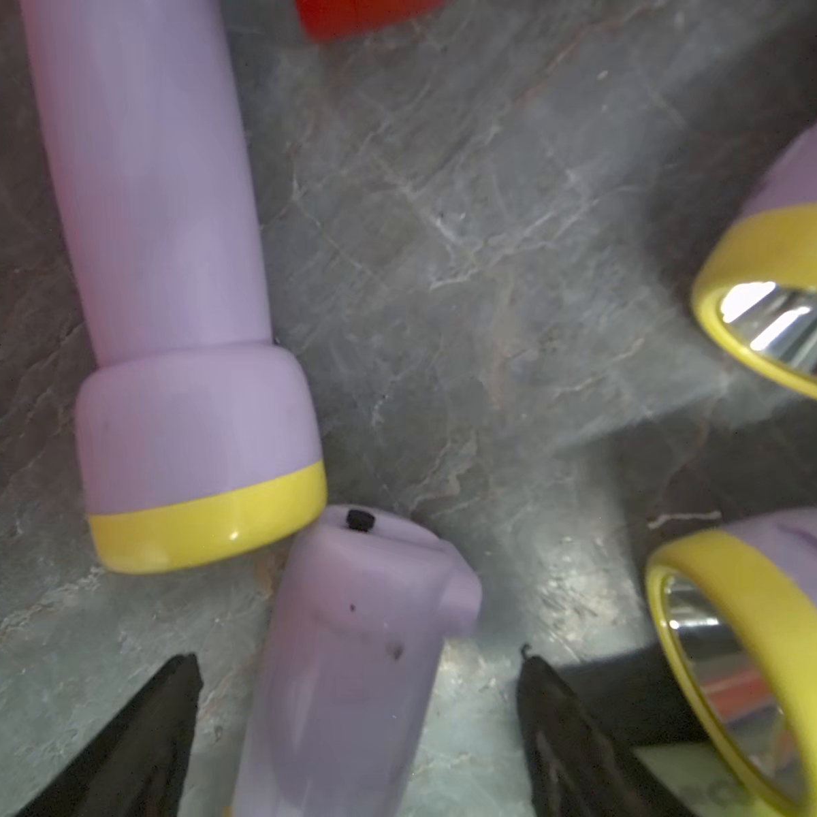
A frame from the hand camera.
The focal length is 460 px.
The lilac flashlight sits 12 millimetres from the gripper's fingertips.
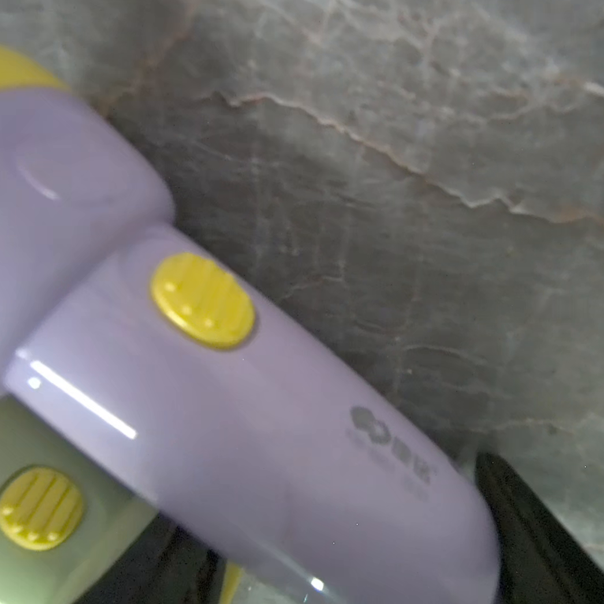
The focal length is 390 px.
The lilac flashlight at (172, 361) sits 61 millimetres from the gripper's fingertips.
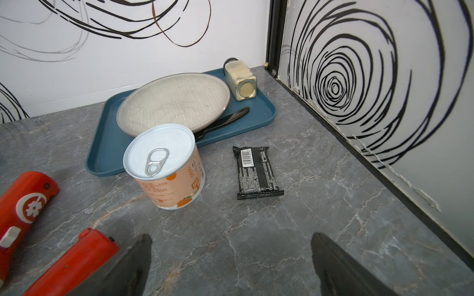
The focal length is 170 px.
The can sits 97 millimetres from the gripper's fingertips.
